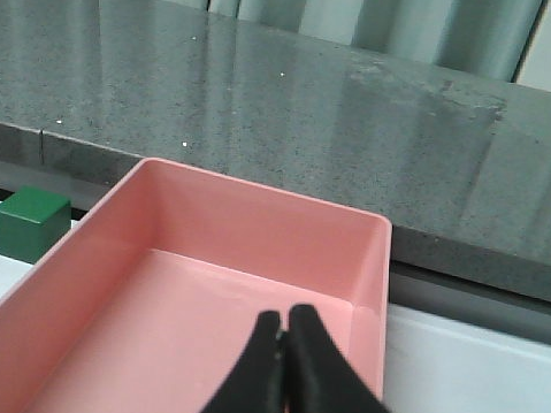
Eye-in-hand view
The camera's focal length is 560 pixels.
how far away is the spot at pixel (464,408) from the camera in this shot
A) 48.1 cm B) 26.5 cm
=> A
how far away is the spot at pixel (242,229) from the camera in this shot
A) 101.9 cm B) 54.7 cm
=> B
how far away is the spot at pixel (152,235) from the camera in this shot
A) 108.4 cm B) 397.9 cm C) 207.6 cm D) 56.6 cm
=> D
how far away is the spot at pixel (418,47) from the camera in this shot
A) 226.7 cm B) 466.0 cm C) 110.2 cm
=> C
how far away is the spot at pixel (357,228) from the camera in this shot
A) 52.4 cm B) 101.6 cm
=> A
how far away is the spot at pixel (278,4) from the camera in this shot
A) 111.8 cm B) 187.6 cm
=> A
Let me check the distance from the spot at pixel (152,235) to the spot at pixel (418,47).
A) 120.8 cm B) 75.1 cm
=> B
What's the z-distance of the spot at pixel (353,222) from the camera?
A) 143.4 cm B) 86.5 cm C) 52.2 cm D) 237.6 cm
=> C
